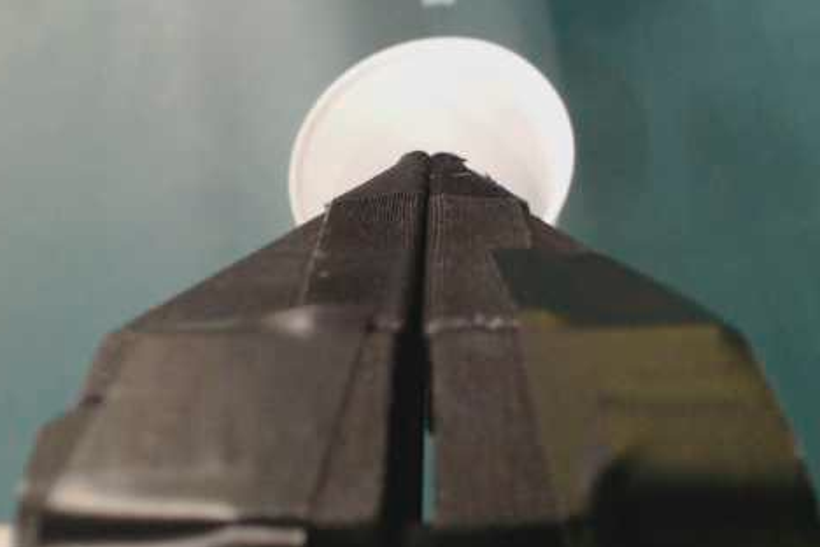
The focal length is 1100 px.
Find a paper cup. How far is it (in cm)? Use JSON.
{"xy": [424, 92], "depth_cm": 32.9}
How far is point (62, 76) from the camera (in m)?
0.424
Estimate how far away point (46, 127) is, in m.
0.413
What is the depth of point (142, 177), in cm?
39.5
